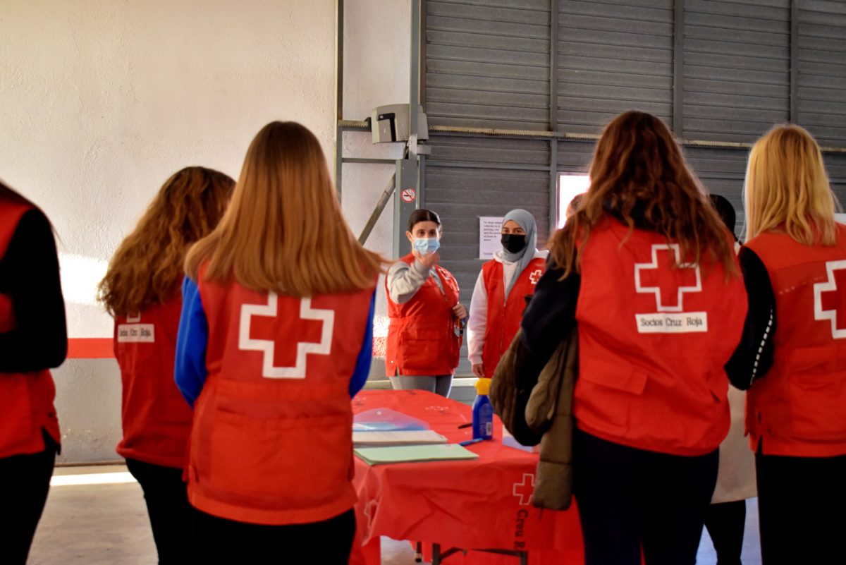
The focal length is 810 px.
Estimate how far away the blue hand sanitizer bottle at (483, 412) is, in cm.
250.0
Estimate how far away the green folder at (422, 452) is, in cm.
230.1
